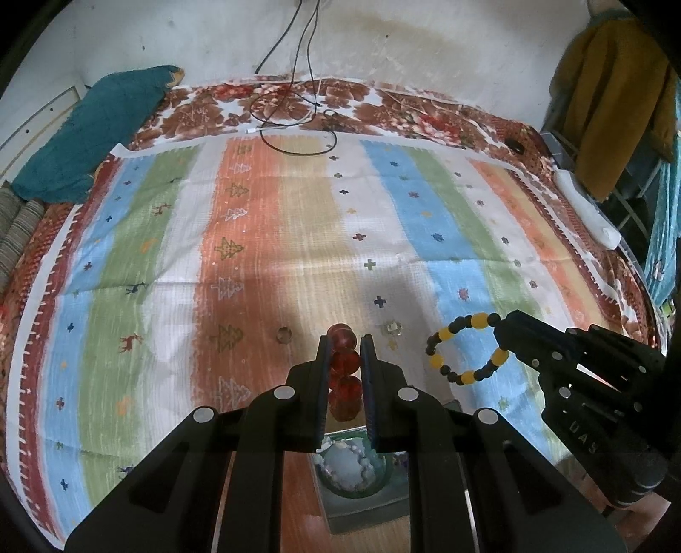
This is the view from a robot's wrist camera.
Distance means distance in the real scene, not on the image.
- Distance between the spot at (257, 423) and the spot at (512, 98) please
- 1.392 meters
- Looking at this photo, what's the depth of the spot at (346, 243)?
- 0.383 meters
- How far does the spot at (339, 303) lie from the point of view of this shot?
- 0.327 meters
